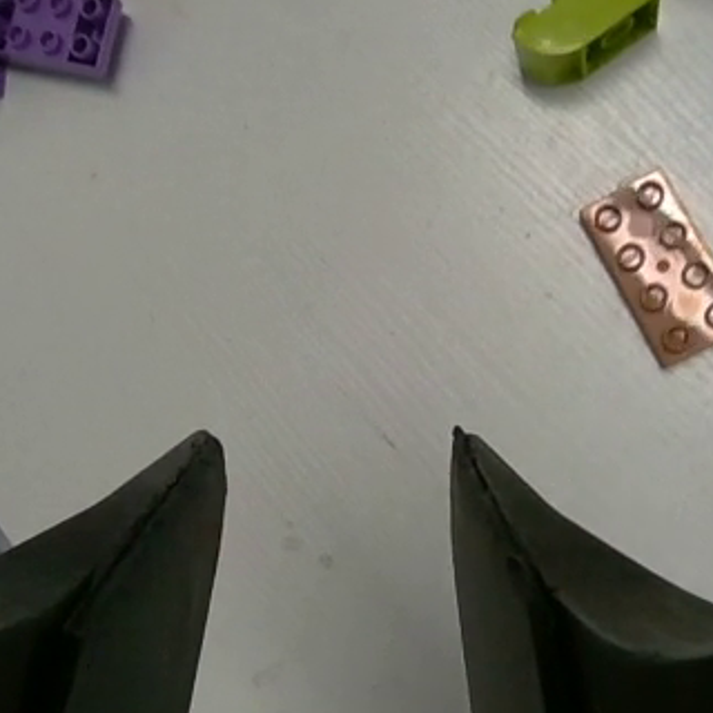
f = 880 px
Input: For someone standing behind the camera and looking the same way, is the orange plate near 680,299 to their left or right?
Output: Right.
Input: Between saying the yellow-green lego near 602,14 is on the photo's right and saying it is on the photo's left, which is accurate, the second or the first?
Output: The first.
